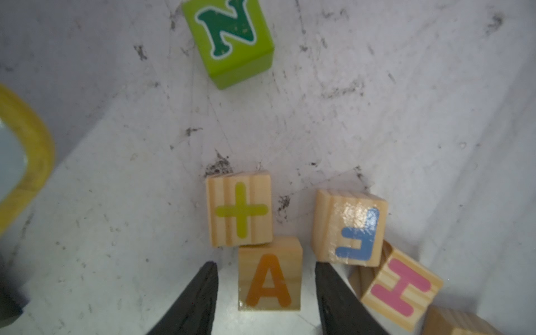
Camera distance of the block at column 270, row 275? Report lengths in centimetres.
Approximately 8.9 cm.
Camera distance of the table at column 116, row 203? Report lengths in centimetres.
Approximately 9.9 cm.
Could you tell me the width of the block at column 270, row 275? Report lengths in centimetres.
Approximately 3.0 cm.
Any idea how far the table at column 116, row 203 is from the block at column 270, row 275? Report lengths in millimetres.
Approximately 87 mm.
